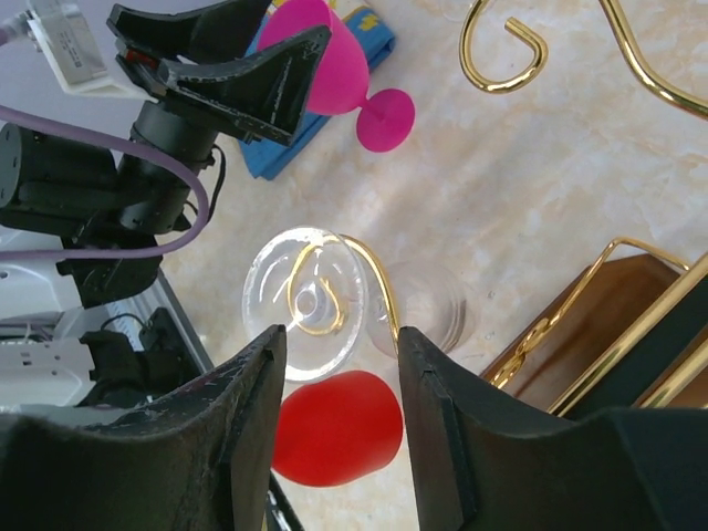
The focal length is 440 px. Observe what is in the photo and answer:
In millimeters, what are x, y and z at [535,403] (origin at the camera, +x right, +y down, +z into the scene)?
(155, 114, 366)

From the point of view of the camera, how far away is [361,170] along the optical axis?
50.4 cm

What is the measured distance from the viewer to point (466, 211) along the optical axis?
0.43 metres

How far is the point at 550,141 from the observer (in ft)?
1.31

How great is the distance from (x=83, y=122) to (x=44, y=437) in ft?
2.34

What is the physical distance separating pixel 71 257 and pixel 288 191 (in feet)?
0.91

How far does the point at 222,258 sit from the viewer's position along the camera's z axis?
24.02 inches

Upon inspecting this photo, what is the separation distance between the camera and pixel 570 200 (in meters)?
0.39

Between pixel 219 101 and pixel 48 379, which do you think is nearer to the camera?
pixel 219 101

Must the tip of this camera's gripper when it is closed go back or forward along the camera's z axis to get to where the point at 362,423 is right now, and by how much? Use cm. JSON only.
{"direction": "forward", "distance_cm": 15.7}

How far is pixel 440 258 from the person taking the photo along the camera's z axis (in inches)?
17.44

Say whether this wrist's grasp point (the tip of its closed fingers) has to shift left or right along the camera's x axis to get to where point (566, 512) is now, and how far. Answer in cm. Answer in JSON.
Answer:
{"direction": "right", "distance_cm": 2.5}

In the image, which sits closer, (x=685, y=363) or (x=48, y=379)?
(x=685, y=363)

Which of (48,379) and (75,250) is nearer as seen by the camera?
(75,250)

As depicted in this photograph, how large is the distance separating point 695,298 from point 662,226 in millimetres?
65

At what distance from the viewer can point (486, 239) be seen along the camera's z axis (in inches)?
16.56

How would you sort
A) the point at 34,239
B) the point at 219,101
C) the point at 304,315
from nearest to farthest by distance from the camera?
the point at 304,315, the point at 219,101, the point at 34,239

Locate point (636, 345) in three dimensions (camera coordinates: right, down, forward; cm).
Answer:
(21.7, 5.8, 32.8)

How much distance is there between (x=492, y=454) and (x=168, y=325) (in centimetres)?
66.1

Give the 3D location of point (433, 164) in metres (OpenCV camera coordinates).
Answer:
(0.084, -0.111, 0.458)

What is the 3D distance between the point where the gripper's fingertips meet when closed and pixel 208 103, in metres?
0.20

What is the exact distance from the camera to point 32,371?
1.487ft

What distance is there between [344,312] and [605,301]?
26.7 centimetres

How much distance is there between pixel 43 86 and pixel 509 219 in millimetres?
592

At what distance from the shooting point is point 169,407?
0.08 metres

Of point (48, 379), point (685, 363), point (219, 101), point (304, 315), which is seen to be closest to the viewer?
point (304, 315)

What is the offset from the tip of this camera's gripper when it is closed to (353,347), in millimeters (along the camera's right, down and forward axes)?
(4, 12, 31)
